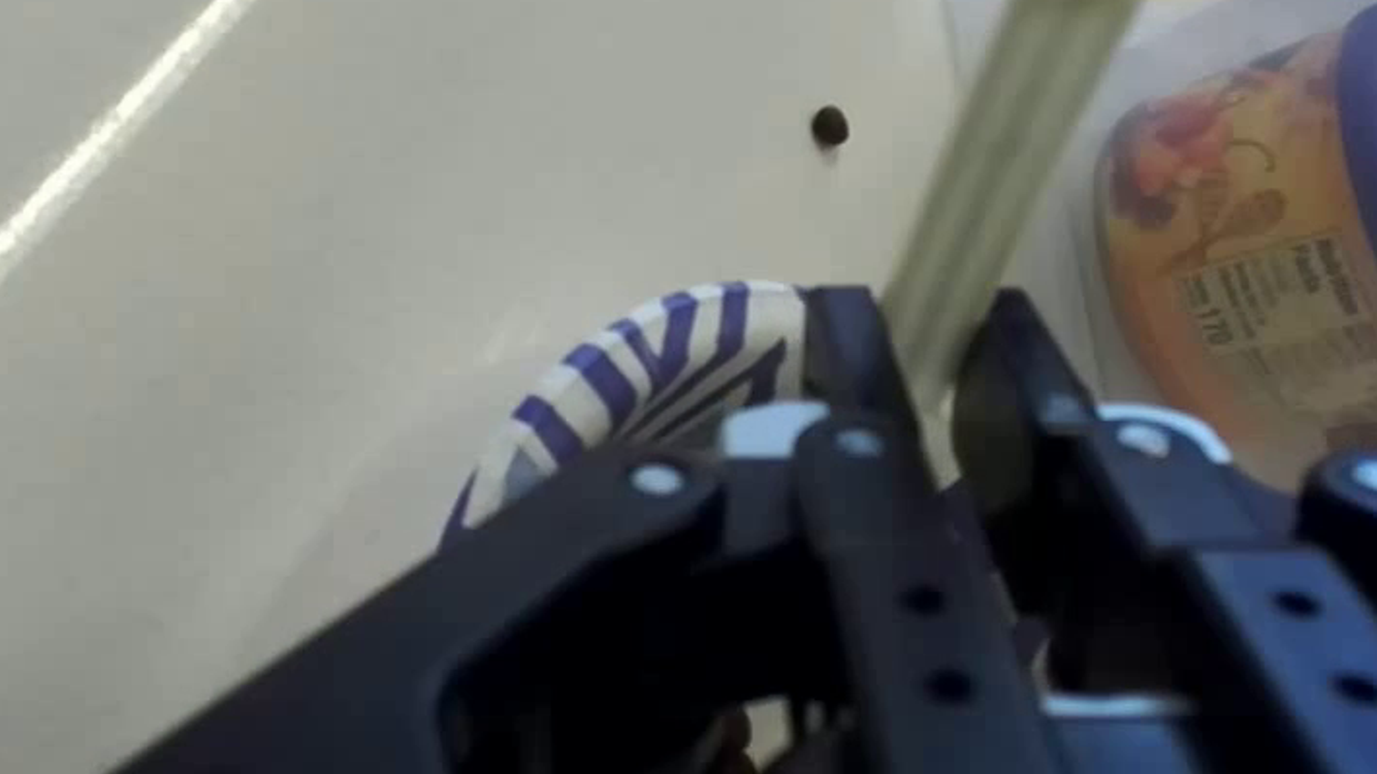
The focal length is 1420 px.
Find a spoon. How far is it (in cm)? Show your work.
Position in the image: (1007, 165)
Endpoints: (940, 151), (1036, 198)
Size in the image = √((1036 − 940)² + (198 − 151)²) = 107 px
Physical size ≈ 1.1 cm
Distance from the camera = focal length × physical size / size in the image = 1420 × 1.1 / 107 = 14.6 cm
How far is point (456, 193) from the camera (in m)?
0.22
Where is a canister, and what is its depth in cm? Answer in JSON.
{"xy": [1273, 237], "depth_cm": 28.4}
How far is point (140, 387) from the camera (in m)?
0.18
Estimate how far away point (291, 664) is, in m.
0.10
